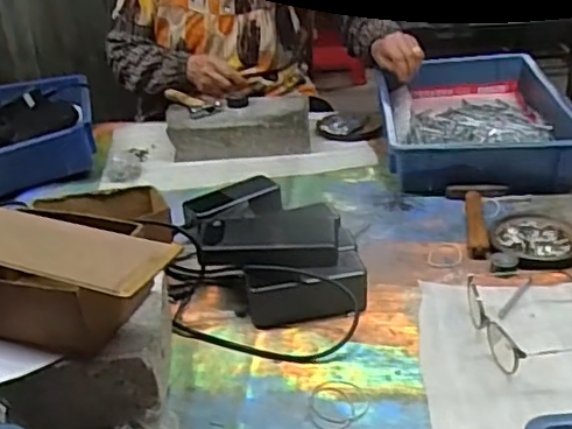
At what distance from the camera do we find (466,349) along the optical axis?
0.682 m

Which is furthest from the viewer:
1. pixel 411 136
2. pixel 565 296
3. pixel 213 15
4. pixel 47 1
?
pixel 47 1

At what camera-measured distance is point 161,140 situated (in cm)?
117.6

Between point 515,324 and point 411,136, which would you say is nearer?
point 515,324

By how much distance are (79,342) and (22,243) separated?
0.324ft

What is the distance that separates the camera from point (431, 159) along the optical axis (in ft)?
3.110

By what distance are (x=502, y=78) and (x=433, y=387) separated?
2.575 ft

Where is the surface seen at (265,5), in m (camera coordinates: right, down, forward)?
(-0.039, -0.386, 1.286)

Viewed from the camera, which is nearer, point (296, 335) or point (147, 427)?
point (147, 427)

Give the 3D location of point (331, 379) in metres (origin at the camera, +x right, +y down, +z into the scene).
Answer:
(0.044, 0.158, 0.666)

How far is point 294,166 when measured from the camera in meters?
1.078

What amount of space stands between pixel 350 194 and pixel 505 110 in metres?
0.362

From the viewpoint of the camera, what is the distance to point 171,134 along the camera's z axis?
3.547ft

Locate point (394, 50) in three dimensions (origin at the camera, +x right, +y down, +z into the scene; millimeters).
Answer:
(178, -270, 1143)

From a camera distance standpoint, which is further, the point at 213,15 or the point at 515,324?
the point at 213,15

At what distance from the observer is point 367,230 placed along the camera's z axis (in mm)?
885

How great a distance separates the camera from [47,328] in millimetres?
602

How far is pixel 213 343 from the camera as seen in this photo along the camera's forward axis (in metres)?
0.720

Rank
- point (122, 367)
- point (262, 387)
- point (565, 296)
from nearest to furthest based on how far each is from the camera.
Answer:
point (122, 367)
point (262, 387)
point (565, 296)

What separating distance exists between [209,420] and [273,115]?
59.2 centimetres

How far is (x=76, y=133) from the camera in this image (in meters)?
1.005

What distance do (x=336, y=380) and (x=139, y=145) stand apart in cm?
62.6

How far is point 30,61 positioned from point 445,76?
0.970 m
